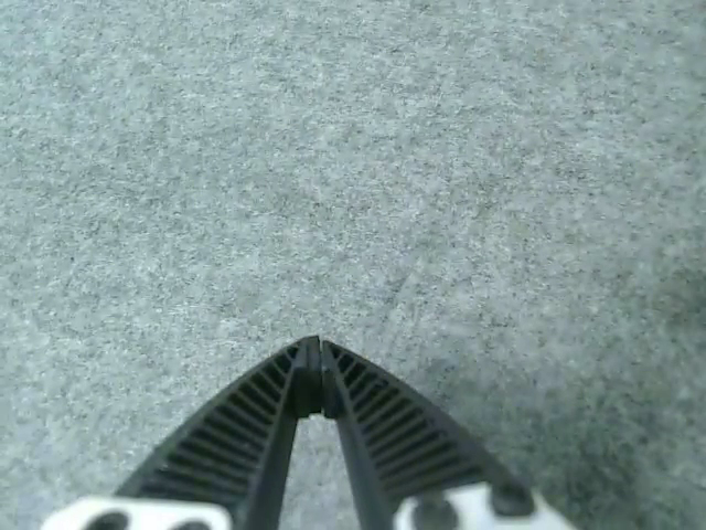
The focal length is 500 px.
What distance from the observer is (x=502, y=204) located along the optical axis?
0.717 feet

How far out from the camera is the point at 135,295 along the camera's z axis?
0.719 ft

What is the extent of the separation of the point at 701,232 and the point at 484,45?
0.14 m

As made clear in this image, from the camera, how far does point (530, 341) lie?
0.19 meters

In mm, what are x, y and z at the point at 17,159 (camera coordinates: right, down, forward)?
(-174, -55, 260)

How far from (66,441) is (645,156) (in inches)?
10.66

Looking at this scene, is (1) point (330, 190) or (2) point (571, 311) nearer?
(2) point (571, 311)

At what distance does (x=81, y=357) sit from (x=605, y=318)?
0.697 feet

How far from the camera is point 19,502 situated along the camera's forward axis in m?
0.19

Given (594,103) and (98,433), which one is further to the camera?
(594,103)

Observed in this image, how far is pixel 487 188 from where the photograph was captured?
223 millimetres

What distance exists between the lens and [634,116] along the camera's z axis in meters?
0.23

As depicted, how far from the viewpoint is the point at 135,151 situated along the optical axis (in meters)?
0.26

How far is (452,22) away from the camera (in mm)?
271

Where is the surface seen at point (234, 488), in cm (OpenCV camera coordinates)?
(-1.9, 3.6, 8.0)

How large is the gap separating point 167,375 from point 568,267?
0.17 metres

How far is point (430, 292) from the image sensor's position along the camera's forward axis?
0.21m

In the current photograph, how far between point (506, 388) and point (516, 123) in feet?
0.41

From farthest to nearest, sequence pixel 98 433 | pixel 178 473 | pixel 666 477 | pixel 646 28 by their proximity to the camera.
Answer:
pixel 646 28
pixel 98 433
pixel 666 477
pixel 178 473

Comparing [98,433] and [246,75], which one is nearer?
[98,433]

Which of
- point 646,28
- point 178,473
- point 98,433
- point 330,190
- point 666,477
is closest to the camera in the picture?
point 178,473

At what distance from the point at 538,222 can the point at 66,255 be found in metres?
0.21

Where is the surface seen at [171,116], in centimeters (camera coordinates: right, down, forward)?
(-9.4, -7.8, 26.2)
